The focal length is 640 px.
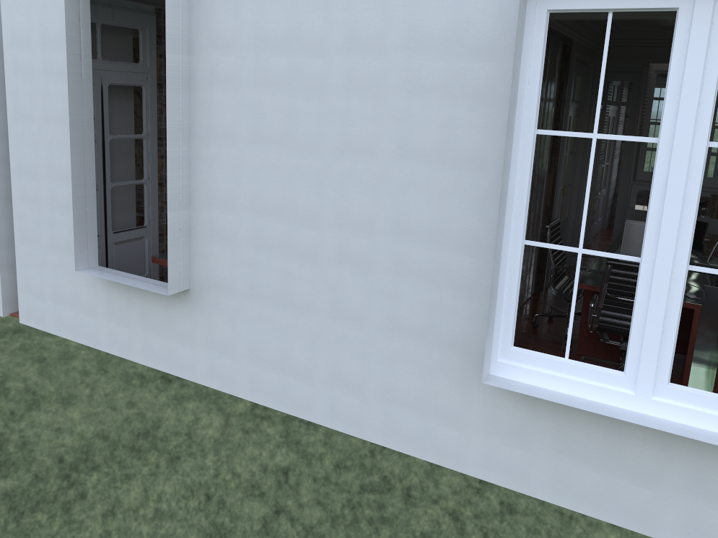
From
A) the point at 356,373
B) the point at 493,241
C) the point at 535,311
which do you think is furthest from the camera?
the point at 535,311

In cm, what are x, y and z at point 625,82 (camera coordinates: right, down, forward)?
(334, -233, 785)

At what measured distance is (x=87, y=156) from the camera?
4.68 metres

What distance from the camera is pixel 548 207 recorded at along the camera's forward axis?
7.02 metres

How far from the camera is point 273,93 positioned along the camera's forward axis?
12.6 ft

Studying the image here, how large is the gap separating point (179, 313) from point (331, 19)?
2.34 m

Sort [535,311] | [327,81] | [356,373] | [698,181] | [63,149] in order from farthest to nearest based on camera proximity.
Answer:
[535,311]
[63,149]
[356,373]
[327,81]
[698,181]

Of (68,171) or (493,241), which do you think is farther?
(68,171)

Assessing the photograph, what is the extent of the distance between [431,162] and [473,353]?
3.52 ft

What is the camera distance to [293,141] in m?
3.85

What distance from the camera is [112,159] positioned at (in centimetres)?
613

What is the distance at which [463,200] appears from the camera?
340 centimetres

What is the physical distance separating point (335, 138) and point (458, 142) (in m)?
0.76

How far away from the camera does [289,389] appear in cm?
427

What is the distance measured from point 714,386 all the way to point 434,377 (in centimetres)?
238

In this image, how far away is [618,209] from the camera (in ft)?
26.8

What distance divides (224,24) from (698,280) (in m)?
4.22

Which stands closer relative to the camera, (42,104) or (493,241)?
(493,241)

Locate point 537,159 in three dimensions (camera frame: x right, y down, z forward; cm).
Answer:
(181, -111, 641)

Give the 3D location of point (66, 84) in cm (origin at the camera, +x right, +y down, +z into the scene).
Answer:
(-220, -138, 473)

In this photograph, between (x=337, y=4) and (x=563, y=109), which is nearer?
(x=337, y=4)

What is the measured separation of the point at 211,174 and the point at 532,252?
3894 millimetres

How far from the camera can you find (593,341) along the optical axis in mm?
5438
